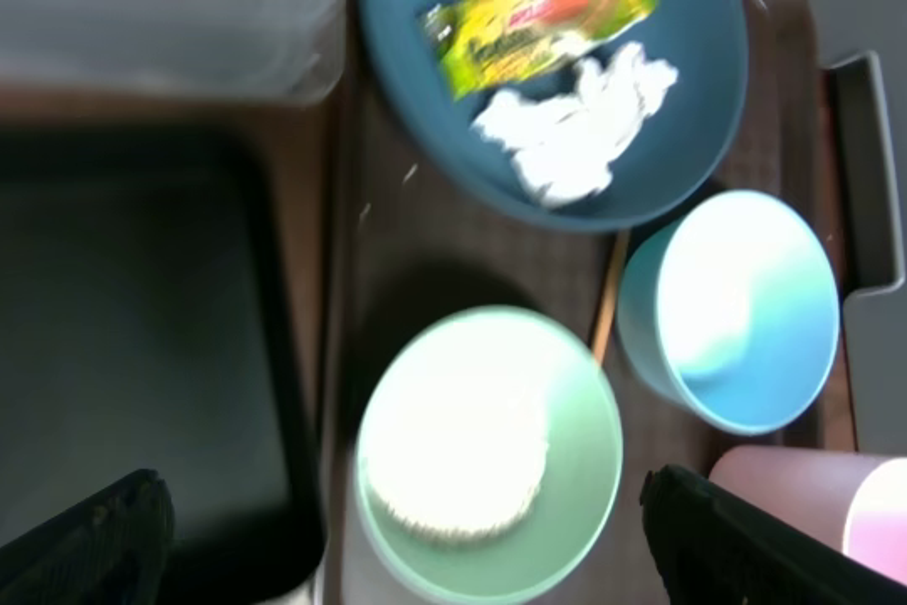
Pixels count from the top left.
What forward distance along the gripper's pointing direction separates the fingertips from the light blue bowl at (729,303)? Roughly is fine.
215 millimeters

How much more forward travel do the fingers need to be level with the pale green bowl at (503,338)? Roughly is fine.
148 millimeters

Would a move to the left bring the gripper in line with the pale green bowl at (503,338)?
no

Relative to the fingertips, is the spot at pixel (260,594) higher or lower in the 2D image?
lower

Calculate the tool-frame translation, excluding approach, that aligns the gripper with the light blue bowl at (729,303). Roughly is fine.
right 191 millimeters and down 67 millimeters

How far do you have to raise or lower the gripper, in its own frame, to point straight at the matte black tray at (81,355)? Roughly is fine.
down 44 millimeters

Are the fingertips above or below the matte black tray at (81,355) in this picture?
below

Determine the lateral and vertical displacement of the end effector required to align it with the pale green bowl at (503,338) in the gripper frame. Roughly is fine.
right 46 millimeters and down 53 millimeters

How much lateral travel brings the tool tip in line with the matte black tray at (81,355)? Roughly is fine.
left 131 millimeters

